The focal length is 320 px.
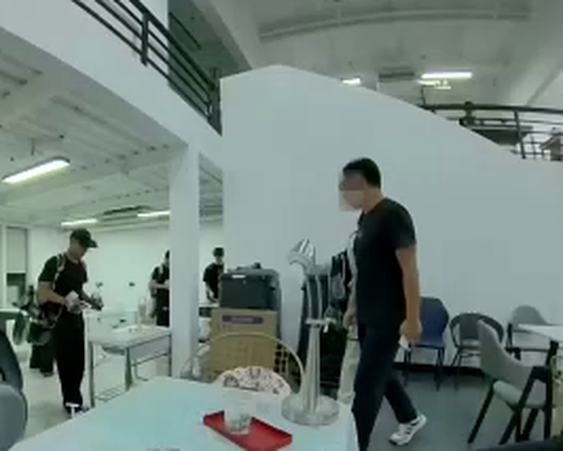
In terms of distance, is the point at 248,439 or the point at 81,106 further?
the point at 81,106

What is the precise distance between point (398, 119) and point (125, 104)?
9.147 feet

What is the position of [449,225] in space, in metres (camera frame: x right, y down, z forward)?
(1.717, -0.045, 3.372)

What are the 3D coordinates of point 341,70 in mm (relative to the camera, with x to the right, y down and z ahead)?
(1324, -3125, 6741)

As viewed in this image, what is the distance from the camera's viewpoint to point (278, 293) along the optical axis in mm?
3093

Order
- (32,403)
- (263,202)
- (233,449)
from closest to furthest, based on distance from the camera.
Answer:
(233,449) → (32,403) → (263,202)

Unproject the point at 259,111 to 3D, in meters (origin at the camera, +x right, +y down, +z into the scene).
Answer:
(-0.224, -1.394, 3.996)

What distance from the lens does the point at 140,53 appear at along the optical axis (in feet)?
8.87

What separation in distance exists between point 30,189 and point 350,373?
196.13 inches

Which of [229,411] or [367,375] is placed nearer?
[229,411]

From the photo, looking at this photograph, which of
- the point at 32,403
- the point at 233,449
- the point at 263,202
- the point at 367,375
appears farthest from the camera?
the point at 263,202

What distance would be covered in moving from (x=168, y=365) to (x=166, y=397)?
2239mm

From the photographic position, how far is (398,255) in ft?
5.39

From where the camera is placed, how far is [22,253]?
453.0 centimetres

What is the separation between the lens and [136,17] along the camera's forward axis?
263.8cm

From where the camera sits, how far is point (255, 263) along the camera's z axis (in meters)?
3.61

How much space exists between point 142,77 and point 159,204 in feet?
10.19

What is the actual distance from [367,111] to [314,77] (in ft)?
2.44

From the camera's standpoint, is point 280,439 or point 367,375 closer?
point 280,439

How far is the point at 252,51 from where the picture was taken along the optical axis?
5.87 meters

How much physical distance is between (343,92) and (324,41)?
3338 millimetres

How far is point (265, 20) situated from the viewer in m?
5.97

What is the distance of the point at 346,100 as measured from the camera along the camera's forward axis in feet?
12.46
